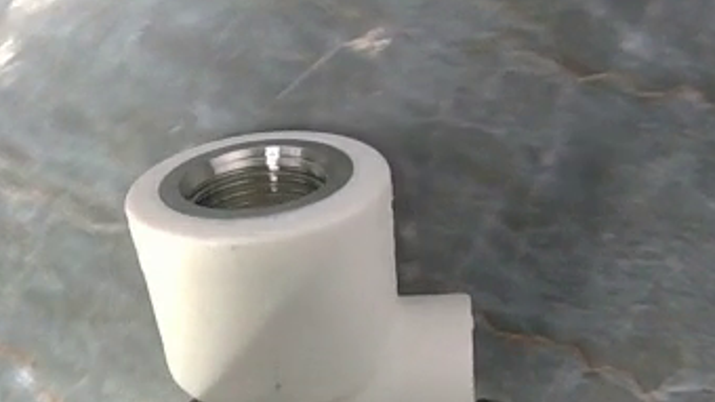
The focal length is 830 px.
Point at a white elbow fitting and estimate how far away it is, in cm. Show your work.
Position in the image: (335, 379)
Endpoints: (170, 368), (430, 296)
Size in the image = √((430 - 170)² + (368 - 296)²) = 270 px
Real size ≈ 4.1 cm
Distance = focal length × real size / size in the image = 830 × 4.1 / 270 = 12.6 cm
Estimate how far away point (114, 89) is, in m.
0.135
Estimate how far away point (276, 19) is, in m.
0.129
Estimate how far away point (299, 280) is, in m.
0.108
